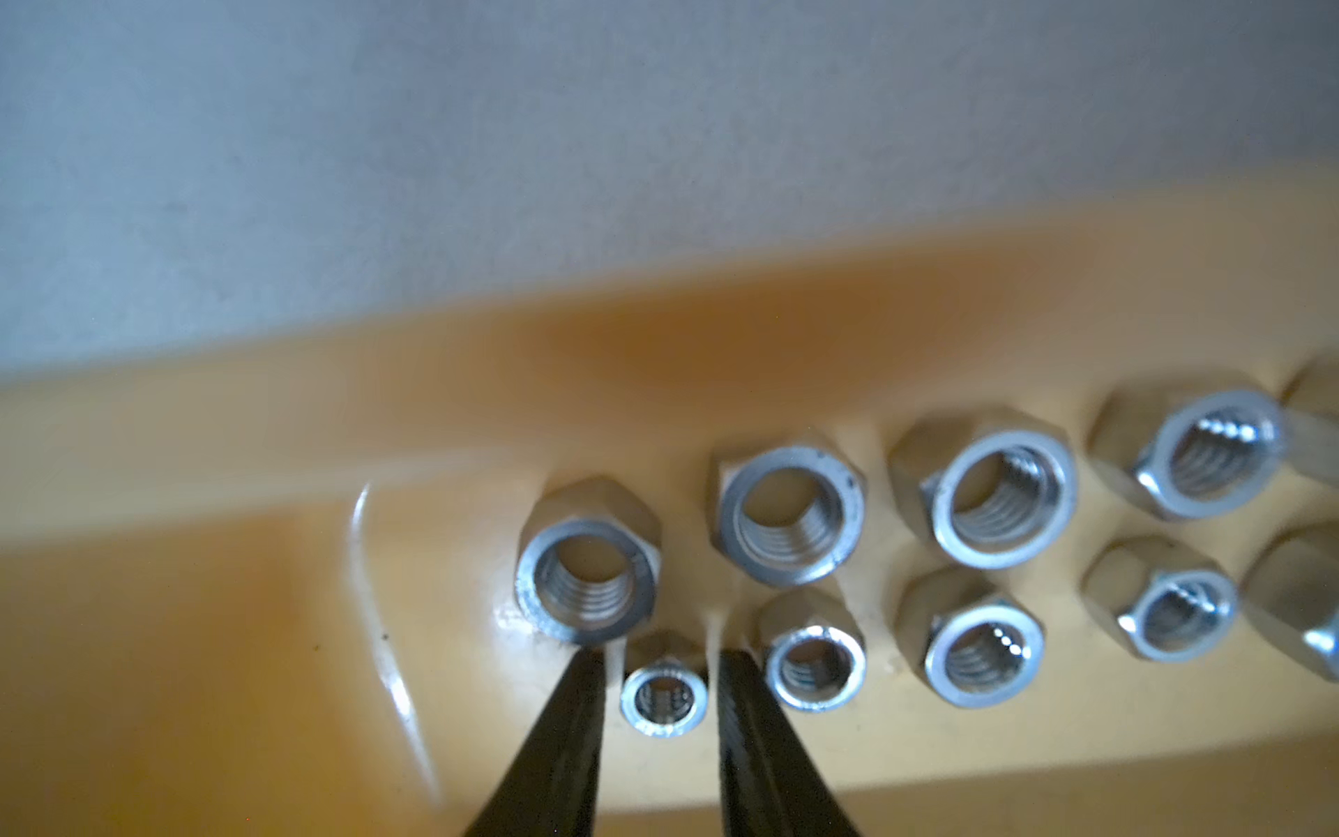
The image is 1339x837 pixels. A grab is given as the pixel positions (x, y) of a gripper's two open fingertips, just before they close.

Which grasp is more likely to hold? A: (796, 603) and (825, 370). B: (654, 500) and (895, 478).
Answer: A

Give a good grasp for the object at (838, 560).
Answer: [[747, 595], [808, 375]]

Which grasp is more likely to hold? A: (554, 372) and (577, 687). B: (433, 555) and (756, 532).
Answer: A

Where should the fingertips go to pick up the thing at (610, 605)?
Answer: [[572, 413], [609, 660]]

